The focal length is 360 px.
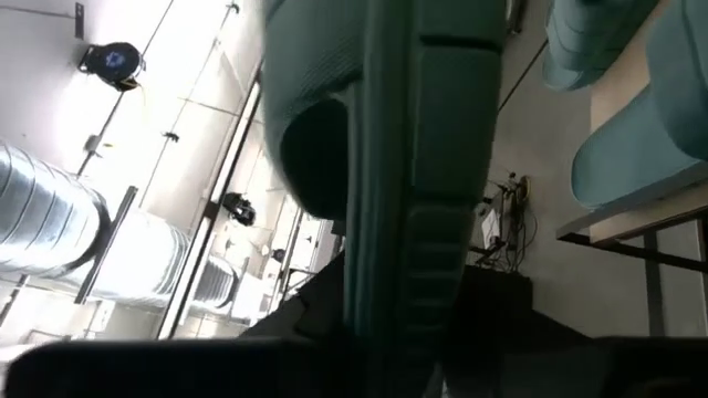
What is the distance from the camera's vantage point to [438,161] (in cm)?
6.0

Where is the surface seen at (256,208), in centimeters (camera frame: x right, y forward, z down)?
(-138.8, 492.6, 8.3)

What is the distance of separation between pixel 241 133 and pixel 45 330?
1.840 metres

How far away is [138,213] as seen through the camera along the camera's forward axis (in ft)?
8.006

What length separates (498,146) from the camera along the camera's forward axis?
385.7 cm

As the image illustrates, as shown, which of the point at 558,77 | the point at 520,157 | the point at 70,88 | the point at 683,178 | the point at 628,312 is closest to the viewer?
the point at 683,178

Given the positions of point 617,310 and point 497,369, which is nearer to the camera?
point 497,369

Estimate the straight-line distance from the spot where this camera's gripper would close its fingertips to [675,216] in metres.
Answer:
0.260

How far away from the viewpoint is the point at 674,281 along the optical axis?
1393 millimetres

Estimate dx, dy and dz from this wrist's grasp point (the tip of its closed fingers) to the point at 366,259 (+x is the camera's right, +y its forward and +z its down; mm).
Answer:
(-8, -44, -9)

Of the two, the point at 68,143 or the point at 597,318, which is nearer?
the point at 597,318

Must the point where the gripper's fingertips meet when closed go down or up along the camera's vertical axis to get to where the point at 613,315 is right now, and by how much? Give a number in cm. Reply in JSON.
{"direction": "down", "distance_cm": 51.8}

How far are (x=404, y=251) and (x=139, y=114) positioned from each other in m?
3.313

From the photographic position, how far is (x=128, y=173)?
281.8 centimetres

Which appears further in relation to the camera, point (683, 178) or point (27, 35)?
point (27, 35)

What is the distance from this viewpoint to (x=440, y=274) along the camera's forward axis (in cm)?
6.5

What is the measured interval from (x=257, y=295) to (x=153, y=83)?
10.302 ft

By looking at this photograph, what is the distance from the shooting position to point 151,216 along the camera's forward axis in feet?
8.551

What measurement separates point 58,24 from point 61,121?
1.823ft

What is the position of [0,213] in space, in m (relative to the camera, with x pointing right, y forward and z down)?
(-1.467, 1.461, 0.048)

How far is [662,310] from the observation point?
55.90 inches

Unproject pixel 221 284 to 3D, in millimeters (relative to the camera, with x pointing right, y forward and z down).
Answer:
(-1524, 4024, 927)

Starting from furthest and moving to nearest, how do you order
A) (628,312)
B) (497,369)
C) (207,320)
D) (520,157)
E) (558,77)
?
1. (207,320)
2. (520,157)
3. (628,312)
4. (558,77)
5. (497,369)

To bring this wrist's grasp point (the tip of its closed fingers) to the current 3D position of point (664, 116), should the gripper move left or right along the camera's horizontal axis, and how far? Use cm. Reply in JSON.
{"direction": "right", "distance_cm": 16.4}

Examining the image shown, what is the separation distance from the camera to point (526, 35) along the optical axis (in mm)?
3663

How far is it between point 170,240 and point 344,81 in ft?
9.958

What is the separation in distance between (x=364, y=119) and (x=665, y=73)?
0.777 feet
